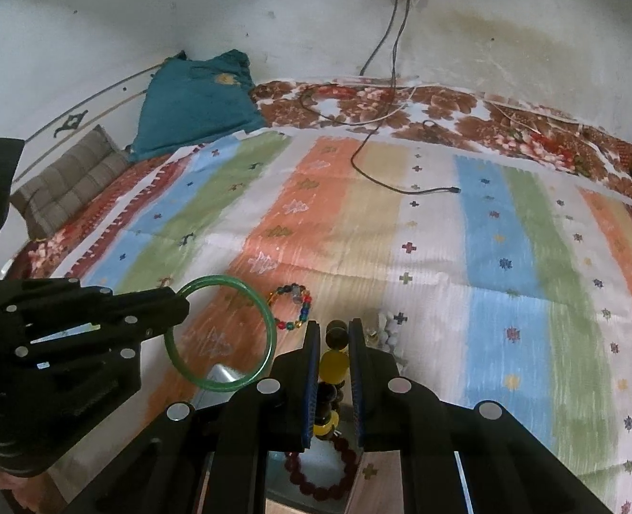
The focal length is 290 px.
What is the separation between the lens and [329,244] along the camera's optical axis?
0.409m

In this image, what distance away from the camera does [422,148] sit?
601 mm

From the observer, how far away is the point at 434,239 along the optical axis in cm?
39.5

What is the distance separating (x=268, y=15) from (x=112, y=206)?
83.2 cm

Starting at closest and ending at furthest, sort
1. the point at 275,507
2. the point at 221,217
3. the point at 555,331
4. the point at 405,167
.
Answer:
the point at 275,507 → the point at 555,331 → the point at 221,217 → the point at 405,167

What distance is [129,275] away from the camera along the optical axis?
401 millimetres

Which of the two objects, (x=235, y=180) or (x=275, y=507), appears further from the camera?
(x=235, y=180)

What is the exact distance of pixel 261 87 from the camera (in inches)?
36.94

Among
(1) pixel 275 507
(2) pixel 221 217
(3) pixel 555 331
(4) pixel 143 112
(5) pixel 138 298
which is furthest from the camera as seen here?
(4) pixel 143 112

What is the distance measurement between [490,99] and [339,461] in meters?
0.986

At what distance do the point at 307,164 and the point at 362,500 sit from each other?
55.6cm

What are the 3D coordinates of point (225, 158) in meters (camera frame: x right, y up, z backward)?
(-0.212, 0.228, -0.633)

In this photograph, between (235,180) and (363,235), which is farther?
(235,180)

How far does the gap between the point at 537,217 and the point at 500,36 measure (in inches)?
25.55

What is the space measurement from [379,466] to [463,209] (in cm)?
40.2

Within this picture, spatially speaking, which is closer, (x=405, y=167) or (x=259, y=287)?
(x=259, y=287)

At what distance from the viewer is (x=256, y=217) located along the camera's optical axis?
464 mm

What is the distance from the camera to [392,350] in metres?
0.289

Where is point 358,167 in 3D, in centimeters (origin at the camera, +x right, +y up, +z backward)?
(8.1, 17.5, -54.9)

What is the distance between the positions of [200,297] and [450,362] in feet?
1.009

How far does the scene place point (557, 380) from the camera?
8.78 inches

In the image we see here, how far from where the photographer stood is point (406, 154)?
579mm

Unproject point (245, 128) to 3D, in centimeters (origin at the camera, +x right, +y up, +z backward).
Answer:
(-19.9, 35.0, -73.7)
